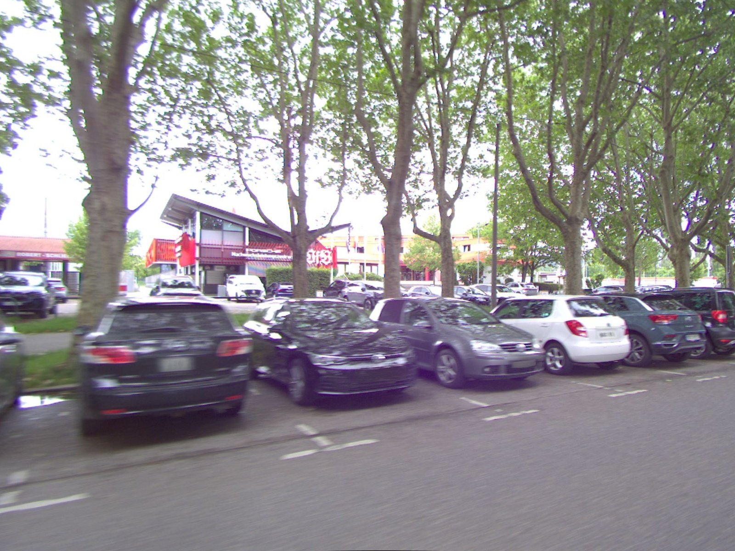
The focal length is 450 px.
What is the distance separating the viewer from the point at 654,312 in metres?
8.92

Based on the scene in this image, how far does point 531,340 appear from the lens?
23.6ft

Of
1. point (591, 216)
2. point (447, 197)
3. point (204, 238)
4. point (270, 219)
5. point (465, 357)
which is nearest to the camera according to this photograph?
point (465, 357)

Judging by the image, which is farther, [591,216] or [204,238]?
[204,238]

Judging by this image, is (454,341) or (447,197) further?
(447,197)

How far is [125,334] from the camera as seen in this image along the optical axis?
15.2 ft

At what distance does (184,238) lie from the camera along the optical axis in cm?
4105

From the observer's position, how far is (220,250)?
39.0 meters

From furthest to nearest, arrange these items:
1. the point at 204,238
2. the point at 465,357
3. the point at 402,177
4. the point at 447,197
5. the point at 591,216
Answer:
1. the point at 204,238
2. the point at 591,216
3. the point at 447,197
4. the point at 402,177
5. the point at 465,357

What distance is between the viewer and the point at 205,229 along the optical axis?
38.5m

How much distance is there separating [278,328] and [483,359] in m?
3.18

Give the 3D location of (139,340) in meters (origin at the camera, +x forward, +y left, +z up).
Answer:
(4.57, 2.25, -0.62)

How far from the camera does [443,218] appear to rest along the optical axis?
21.6m

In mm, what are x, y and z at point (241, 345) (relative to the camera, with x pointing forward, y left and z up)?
(5251, 1445, -771)

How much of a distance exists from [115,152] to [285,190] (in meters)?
8.07

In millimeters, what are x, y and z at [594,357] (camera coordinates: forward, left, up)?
(8316, -4265, -1488)

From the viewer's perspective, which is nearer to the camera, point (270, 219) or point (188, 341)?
point (188, 341)

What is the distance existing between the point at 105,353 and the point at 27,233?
1705 inches

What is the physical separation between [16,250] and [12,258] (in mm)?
5412

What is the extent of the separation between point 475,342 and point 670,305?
5.14 metres

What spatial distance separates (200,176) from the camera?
2154 centimetres

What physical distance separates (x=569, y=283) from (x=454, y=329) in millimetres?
9507

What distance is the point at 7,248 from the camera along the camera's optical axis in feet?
111
